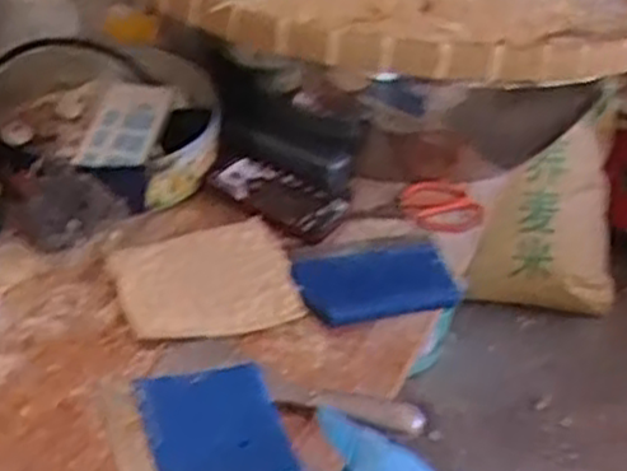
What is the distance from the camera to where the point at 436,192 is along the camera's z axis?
100.7 cm

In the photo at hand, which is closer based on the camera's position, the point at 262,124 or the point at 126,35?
the point at 262,124

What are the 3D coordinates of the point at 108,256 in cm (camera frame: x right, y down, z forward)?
(-20.3, 2.1, 86.4)

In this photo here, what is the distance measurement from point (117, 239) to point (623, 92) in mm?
998

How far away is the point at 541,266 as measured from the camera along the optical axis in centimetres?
168.8

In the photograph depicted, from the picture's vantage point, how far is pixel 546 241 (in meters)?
1.66

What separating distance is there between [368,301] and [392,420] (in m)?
0.16

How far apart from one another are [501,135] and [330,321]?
387 mm

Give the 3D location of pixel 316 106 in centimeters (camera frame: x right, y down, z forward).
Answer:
(0.3, -15.2, 103.8)

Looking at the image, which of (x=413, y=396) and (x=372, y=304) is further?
(x=413, y=396)

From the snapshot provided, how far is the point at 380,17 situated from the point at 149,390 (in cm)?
54.9

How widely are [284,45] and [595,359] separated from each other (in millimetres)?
1042

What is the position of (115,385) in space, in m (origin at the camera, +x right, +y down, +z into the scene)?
(-0.164, 0.123, 0.719)

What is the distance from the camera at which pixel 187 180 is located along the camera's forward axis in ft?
3.17

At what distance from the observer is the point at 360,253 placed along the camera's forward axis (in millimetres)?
891

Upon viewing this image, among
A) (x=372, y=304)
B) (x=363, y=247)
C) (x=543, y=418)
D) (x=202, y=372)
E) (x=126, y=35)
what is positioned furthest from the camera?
(x=543, y=418)

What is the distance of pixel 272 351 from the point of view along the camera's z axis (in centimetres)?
77.3

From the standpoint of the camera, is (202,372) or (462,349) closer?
(202,372)

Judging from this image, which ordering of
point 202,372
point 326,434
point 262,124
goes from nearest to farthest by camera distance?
point 326,434
point 202,372
point 262,124

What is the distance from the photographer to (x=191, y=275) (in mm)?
842

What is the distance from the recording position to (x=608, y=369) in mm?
1641

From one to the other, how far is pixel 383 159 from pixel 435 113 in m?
0.08

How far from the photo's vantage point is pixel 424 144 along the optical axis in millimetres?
1014
